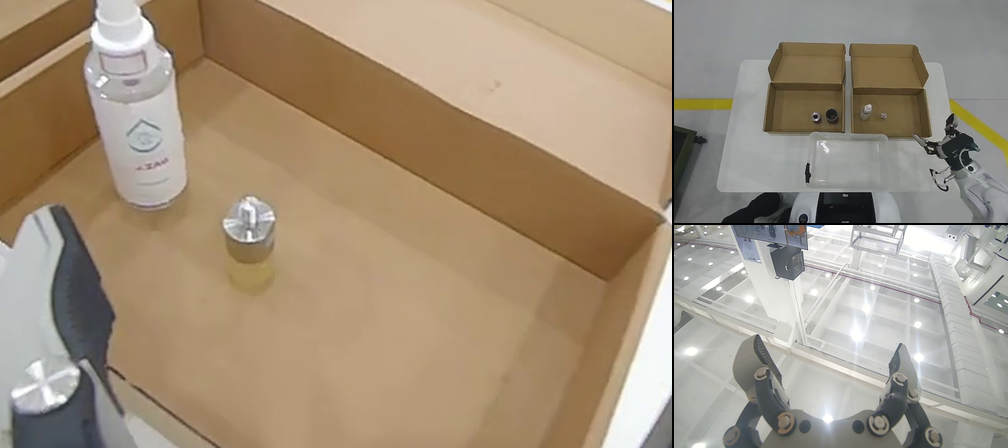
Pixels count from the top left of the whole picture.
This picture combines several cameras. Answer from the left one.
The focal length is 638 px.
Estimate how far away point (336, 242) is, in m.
0.368
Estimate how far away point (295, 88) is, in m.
0.417
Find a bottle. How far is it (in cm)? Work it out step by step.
Pixel: (135, 115)
Endpoints: (90, 100), (176, 83)
Size in pixels = sqrt((176 - 90)**2 + (100 - 83)**2) = 88 px
Actual size ~ 3.9 cm
Depth = focal length * actual size / size in pixels = 638 * 3.9 / 88 = 28.3 cm
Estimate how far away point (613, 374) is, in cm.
27.6
